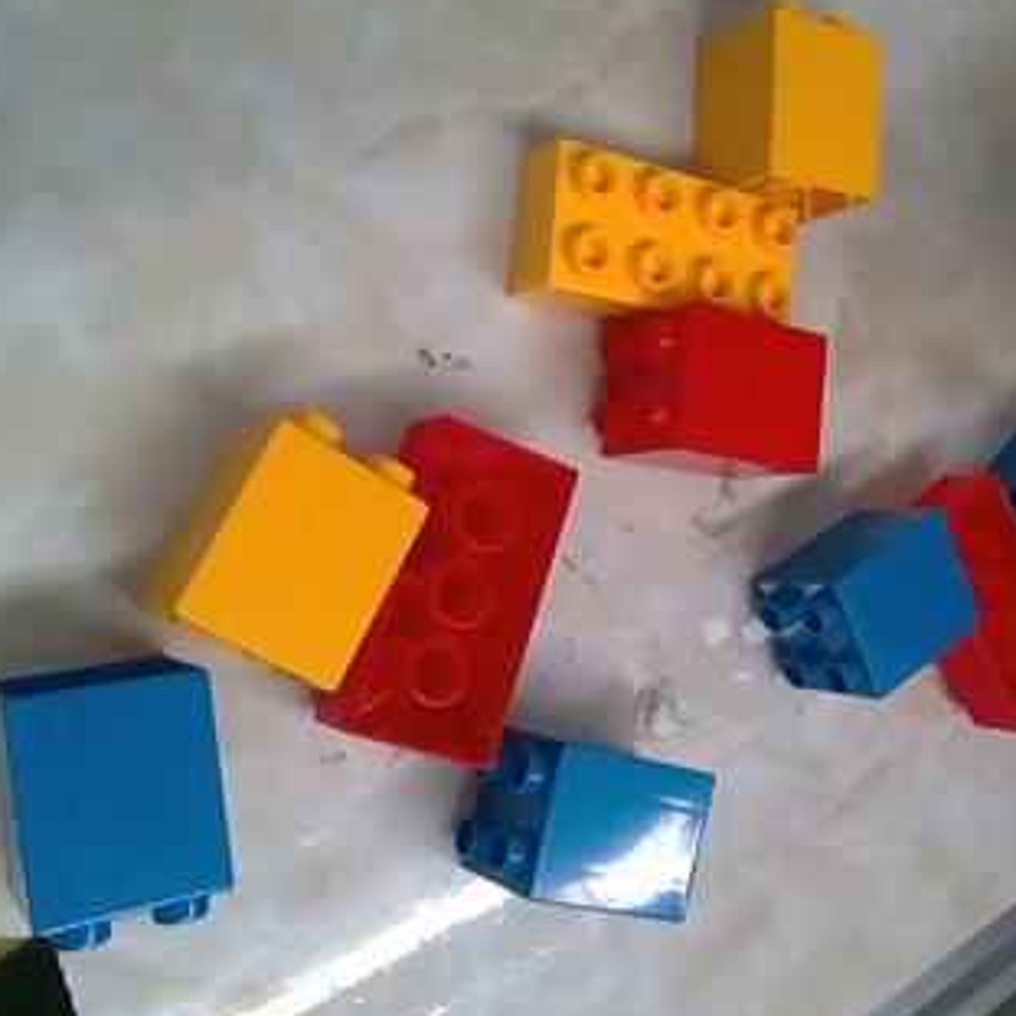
Measured against the red lego at (x=426, y=687), the blue lego at (x=106, y=753) falls to the left in the image.
the on-screen vertical direction for getting the yellow-orange lego at (x=279, y=566) to the yellow lego at (x=788, y=83) is up
The answer for where the yellow-orange lego at (x=279, y=566) is vertically in the image relative to the blue lego at (x=106, y=753) is up.
To be in the horizontal centre of the wrist-camera image, the yellow-orange lego at (x=279, y=566) would need to be nudged to the right.
